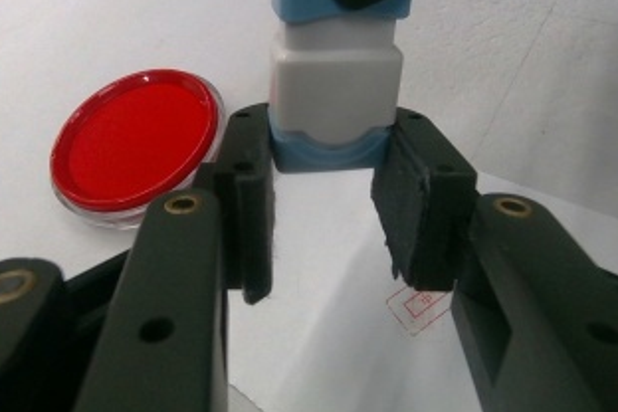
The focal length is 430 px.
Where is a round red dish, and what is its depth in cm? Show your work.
Location: (135, 137)
Endpoints: (56, 189), (212, 92)
Apparent size = √((212 − 56)² + (189 − 92)²) = 184 px
Actual size ≈ 7.6 cm
Depth = focal length × actual size ÷ apparent size = 430 × 7.6 ÷ 184 = 17.8 cm
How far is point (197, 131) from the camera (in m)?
0.180
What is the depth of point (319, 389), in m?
0.128
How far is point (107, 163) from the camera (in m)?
0.181
